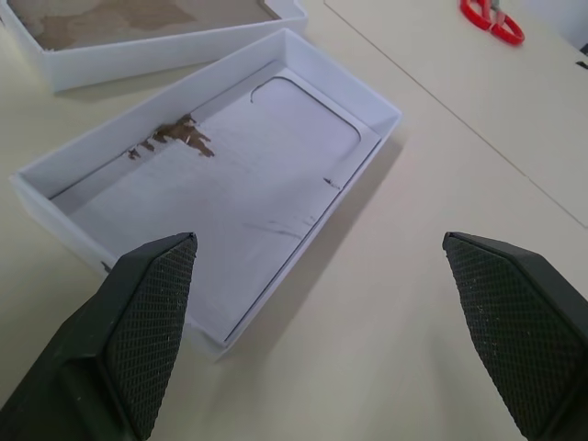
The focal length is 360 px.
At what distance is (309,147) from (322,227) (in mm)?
61

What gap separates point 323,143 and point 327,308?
10.9cm

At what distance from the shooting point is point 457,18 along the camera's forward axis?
45.4 cm

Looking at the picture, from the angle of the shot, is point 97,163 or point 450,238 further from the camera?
point 97,163

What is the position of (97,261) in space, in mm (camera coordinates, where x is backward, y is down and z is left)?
(-127, 15, 67)

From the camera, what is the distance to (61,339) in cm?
5.7

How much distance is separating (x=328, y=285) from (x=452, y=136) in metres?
0.20

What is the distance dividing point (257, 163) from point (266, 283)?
7.1 centimetres

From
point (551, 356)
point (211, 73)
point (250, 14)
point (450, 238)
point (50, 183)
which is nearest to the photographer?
point (551, 356)

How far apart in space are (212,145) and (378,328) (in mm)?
126

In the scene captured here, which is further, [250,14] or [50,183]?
[250,14]

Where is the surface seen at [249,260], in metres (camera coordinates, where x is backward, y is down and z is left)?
(-0.166, 0.018, 0.018)

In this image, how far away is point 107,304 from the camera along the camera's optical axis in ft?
0.20

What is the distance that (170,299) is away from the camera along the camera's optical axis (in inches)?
3.20

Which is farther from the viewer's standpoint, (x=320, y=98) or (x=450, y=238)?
(x=320, y=98)

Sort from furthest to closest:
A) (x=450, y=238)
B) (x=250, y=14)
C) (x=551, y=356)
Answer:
1. (x=250, y=14)
2. (x=450, y=238)
3. (x=551, y=356)

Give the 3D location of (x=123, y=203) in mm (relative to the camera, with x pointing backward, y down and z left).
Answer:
(-158, -7, 72)

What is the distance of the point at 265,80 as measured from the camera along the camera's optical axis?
242 mm

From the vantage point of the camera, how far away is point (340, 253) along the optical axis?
18.7 centimetres

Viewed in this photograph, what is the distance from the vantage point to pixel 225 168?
0.19 metres

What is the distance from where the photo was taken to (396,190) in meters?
0.23

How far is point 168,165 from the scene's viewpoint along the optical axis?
0.18 meters

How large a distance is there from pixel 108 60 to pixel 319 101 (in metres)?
0.13
